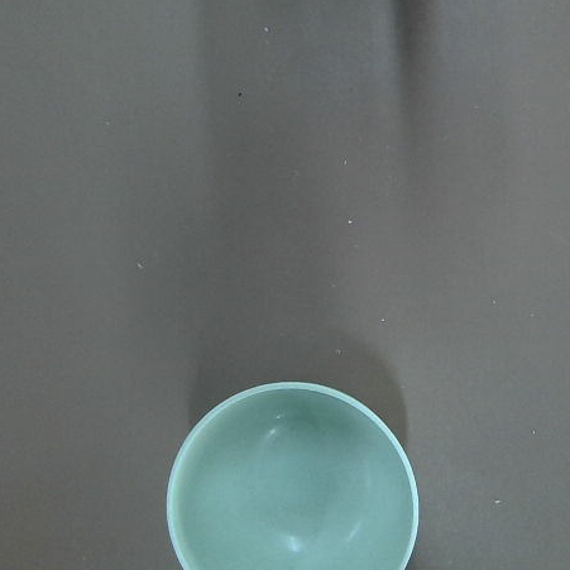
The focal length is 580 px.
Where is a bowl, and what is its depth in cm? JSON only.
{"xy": [293, 478], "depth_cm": 36.5}
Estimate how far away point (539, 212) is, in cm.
35.9
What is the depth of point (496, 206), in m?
0.36
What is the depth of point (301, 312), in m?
0.37
